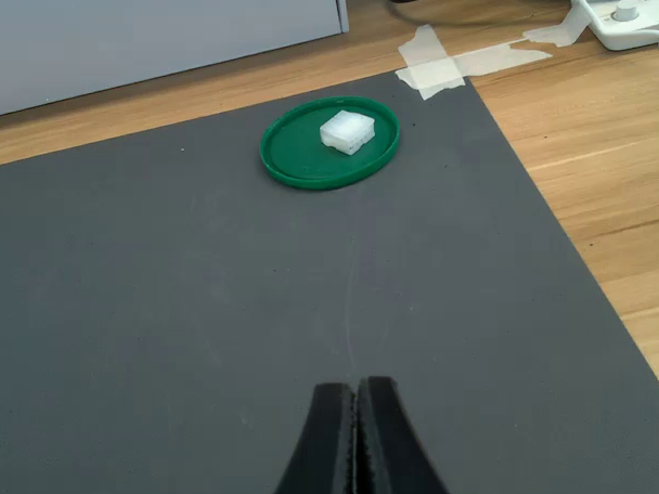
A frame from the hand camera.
depth from camera for the spot at (x=341, y=308)

Around 12.6in

In terms of distance to the camera, which is greater: the spot at (x=604, y=233) or the spot at (x=140, y=73)?

The spot at (x=140, y=73)

Let me know whether the spot at (x=537, y=356) is farther from the camera than 20in. Reply YES or NO.

NO

At what distance from the camera does the spot at (x=15, y=414) appear?

Around 12.2in

